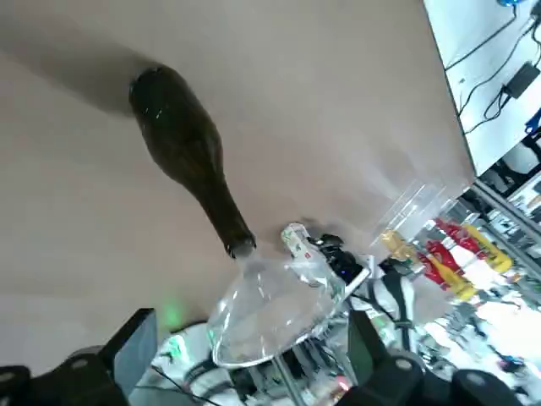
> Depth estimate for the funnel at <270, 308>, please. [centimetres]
28.3 centimetres.
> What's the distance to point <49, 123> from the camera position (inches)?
Roughly 16.7 inches.
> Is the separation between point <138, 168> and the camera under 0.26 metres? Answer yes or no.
No.
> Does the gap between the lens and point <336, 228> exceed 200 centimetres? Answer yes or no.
No.
